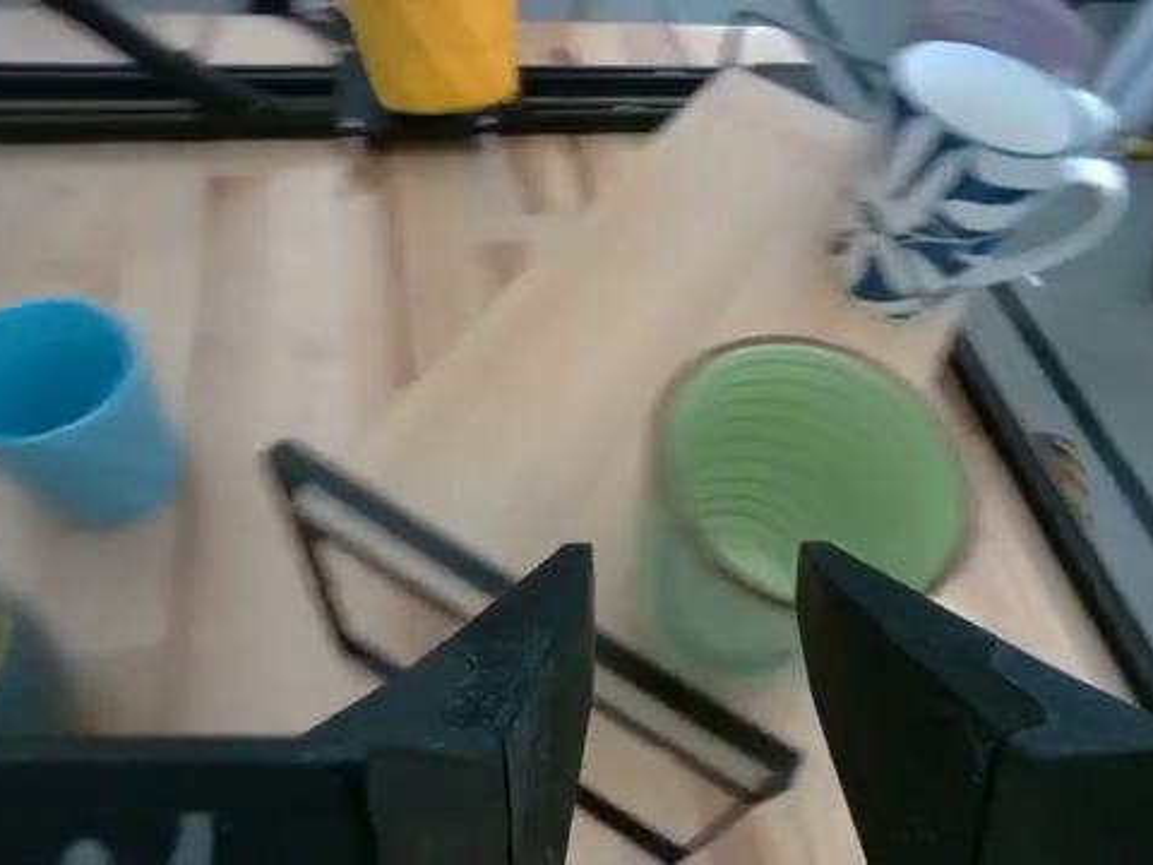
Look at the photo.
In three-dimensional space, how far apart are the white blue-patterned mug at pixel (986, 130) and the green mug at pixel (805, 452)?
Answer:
About 0.167 m.
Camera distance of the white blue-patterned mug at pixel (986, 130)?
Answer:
About 0.314 m.
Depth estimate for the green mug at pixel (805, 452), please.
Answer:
About 0.254 m.
